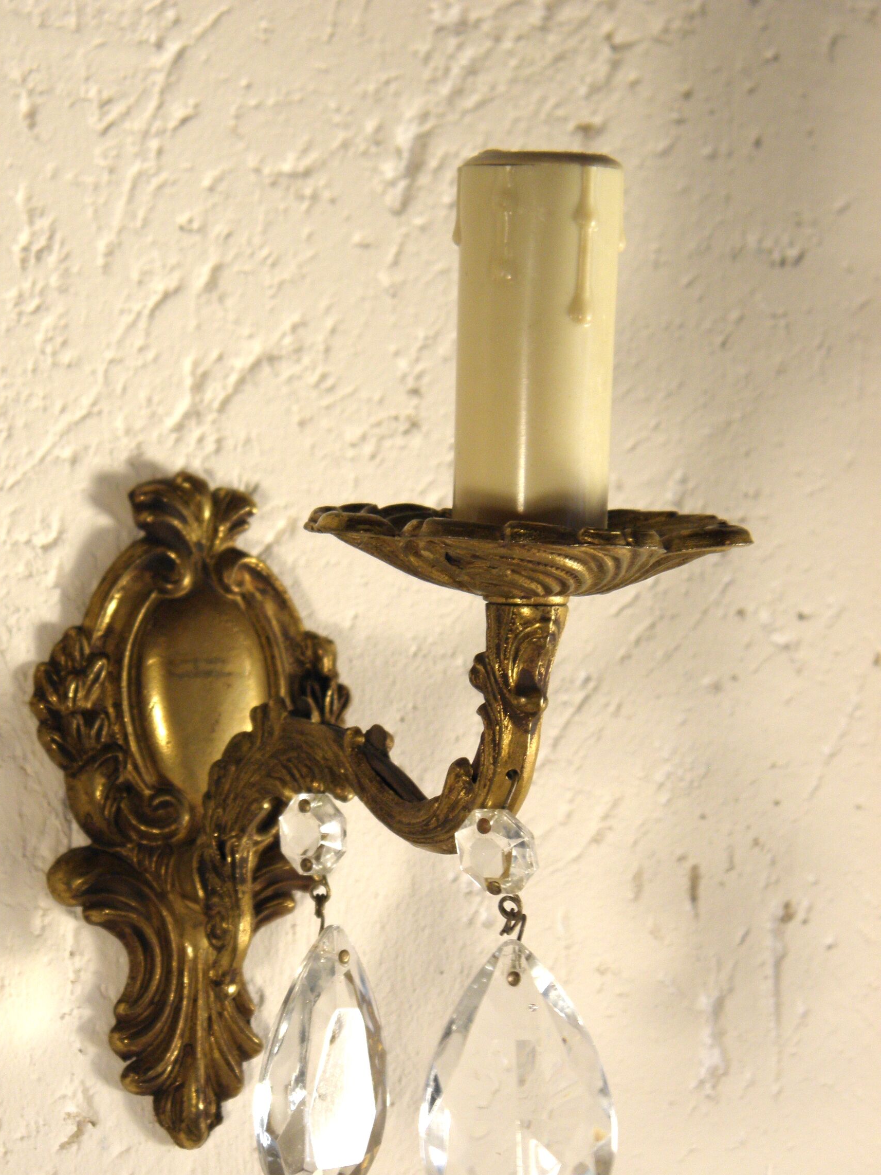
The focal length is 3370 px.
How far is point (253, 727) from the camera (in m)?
0.52
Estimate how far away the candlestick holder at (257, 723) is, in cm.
55.7
